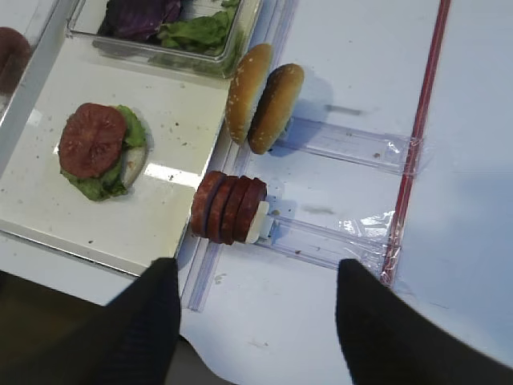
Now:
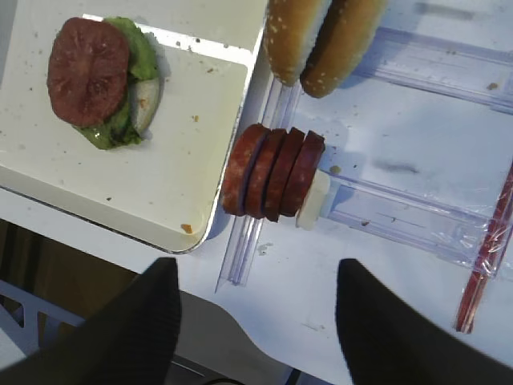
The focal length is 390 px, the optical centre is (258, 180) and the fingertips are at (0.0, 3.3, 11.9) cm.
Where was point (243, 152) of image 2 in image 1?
[207, 183]
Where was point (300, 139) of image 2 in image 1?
[249, 180]
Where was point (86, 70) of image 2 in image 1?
[92, 137]
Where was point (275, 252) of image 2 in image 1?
[228, 281]
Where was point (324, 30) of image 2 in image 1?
[261, 104]
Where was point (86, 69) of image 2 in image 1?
[91, 137]
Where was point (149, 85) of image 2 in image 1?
[137, 152]
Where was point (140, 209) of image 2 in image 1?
[117, 250]
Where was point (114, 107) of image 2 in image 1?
[108, 165]
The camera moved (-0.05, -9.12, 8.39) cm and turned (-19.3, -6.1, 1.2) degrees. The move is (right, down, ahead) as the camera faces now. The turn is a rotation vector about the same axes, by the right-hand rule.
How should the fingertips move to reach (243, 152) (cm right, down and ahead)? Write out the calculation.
Same point in image 1: (207, 183)
Lens distortion: small
Corrected for the turn = (207, 183) rotated by (19.3, 6.1, -1.2) degrees = (246, 48)
Shift in y = 48 - 152 = -104 px
Pixels from centre = 48 - 180 = -132 px
Depth = (focal length * move down - pixels from centre * move ahead) / shift = (390 * (-9.12) - (-132) * 8.39) / (-104) = (-3556.8 - (-1107.48)) / (-104) = -2449.32 / (-104) = 23.6 cm
Right of the camera = (x - centre x) * depth / focal length = (243 - 258) * 23.6 / 390 = -0.9 cm
Down from the camera = (y - centre y) * depth / focal length = (152 - 180) * 23.6 / 390 = -1.7 cm
Offset = (right, down, depth) - fingertips = (-0.9, -1.7, 23.6) - (0.0, 3.3, 11.9) = (-0.9, -5.0, 11.7) cm
Between the fingers? no
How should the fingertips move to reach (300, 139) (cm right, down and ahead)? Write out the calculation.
Same point in image 1: (249, 180)
Lens distortion: small
Corrected for the turn = (249, 180) rotated by (19.3, 6.1, -1.2) degrees = (290, 43)
Shift in y = 43 - 139 = -96 px
Pixels from centre = 43 - 180 = -137 px
Depth = (focal length * move down - pixels from centre * move ahead) / shift = (390 * (-9.12) - (-137) * 8.39) / (-96) = (-3556.8 - (-1149.43)) / (-96) = -2407.37 / (-96) = 25.1 cm
Right of the camera = (x - centre x) * depth / focal length = (300 - 258) * 25.1 / 390 = 2.7 cm
Down from the camera = (y - centre y) * depth / focal length = (139 - 180) * 25.1 / 390 = -2.6 cm
Offset = (right, down, depth) - fingertips = (2.7, -2.6, 25.1) - (0.0, 3.3, 11.9) = (2.7, -5.9, 13.2) cm
Between the fingers? no
